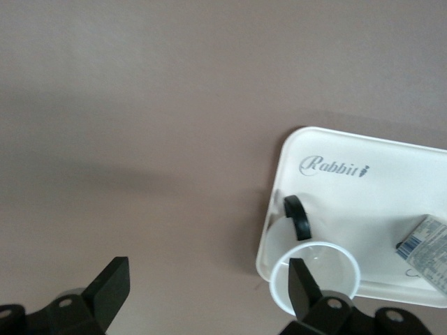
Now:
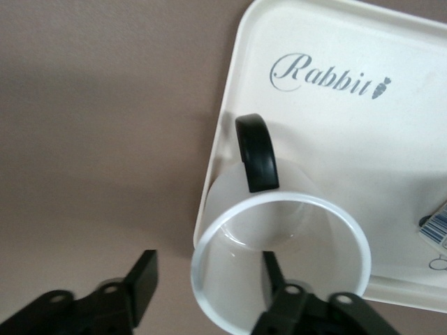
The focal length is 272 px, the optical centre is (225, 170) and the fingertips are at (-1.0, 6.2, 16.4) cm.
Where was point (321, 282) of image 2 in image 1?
[334, 286]
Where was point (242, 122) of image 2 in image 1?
[289, 202]
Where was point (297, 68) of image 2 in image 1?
[315, 163]
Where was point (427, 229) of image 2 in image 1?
[399, 251]
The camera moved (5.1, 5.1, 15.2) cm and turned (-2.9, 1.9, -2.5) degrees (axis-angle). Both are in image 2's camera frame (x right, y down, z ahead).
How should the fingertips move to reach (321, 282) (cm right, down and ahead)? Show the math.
Same point in image 1: (334, 286)
Lens distortion: small
Without the rotation = (334, 286) rotated by (2.9, -1.9, 2.5) degrees = (317, 273)
Shift in y = 273 - 282 = -9 px, too small to triangulate
Estimated depth ≈ 17.3 cm
Right of the camera = (x - centre x) · depth / focal length = (321 - 225) · 17.3 / 272 = 6.1 cm
Down from the camera = (y - centre y) · depth / focal length = (282 - 170) · 17.3 / 272 = 7.1 cm
Offset = (right, down, depth) - fingertips = (6.1, 7.1, 17.3) - (-1.0, 6.2, 16.4) = (7.1, 0.9, 0.9) cm
Would closing now pinch that exact spot? no
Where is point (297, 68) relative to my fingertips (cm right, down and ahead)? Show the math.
Same point in image 1: (315, 163)
Lens distortion: small
Without the rotation = (315, 163) rotated by (2.9, -1.9, 2.5) degrees = (306, 153)
Shift in y = 153 - 68 = 85 px
Pixels from centre = 153 - 170 = -17 px
Depth = (focal length · move down - pixels from centre · move ahead) / shift = (272 · 5.1 - (-17) · 15.2) / 85 = (1387.2 - (-258.4)) / 85 = 1645.6 / 85 = 19.4 cm
Right of the camera = (x - centre x) · depth / focal length = (297 - 225) · 19.4 / 272 = 5.1 cm
Down from the camera = (y - centre y) · depth / focal length = (68 - 170) · 19.4 / 272 = -7.3 cm
Offset = (right, down, depth) - fingertips = (5.1, -7.3, 19.4) - (-1.0, 6.2, 16.4) = (6.1, -13.5, 3.0) cm
Would closing now pinch that exact spot? no
